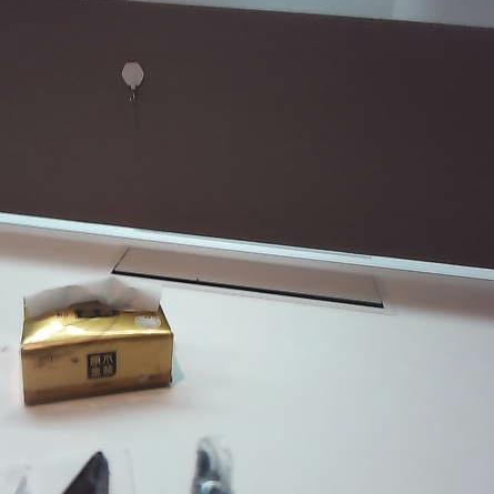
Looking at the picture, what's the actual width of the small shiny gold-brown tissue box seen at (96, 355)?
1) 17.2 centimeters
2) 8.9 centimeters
2
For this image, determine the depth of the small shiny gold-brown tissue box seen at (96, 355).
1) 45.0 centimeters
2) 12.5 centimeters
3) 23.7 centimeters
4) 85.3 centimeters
1
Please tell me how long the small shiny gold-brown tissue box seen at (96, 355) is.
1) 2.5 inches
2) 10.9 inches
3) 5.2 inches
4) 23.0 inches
3
